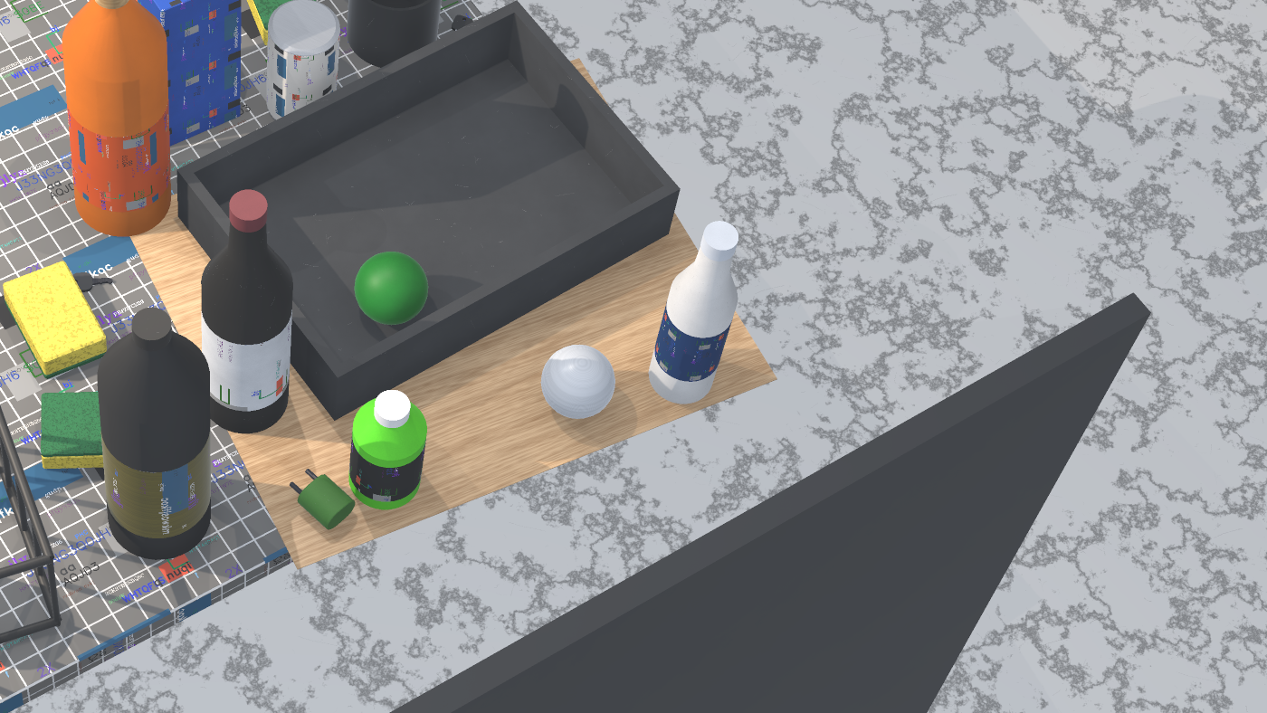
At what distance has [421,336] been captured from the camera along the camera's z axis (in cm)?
231.6

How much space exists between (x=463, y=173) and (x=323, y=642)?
2.427ft

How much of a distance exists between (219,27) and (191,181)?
5.56 inches

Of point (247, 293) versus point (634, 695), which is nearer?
point (634, 695)

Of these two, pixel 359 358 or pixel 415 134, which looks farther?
pixel 415 134

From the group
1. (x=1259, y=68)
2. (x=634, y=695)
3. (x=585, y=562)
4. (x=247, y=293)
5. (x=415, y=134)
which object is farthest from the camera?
(x=1259, y=68)

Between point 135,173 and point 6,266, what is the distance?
0.157m

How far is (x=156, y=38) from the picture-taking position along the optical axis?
7.296 feet

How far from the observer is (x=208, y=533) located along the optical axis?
2.263m

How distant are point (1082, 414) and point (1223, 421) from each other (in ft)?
4.598

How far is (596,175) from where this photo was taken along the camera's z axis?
8.241 ft

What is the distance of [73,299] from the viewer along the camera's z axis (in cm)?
233.0

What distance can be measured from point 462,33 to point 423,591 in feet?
2.664

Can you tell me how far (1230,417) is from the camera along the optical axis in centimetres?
333.0

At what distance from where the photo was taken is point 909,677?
2.320 meters

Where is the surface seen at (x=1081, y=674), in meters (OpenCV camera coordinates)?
(0.532, 0.378, 3.109)

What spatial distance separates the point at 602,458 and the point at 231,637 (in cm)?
50.2

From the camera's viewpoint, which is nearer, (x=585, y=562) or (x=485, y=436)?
(x=485, y=436)

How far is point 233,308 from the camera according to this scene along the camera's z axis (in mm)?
2154

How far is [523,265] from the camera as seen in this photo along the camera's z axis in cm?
236.0

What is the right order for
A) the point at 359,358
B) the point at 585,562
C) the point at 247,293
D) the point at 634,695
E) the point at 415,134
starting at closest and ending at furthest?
the point at 634,695
the point at 247,293
the point at 359,358
the point at 415,134
the point at 585,562

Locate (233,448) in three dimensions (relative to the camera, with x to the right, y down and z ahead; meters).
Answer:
(-0.352, 0.081, 2.310)

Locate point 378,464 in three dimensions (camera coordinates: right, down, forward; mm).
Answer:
(-217, 92, 2230)
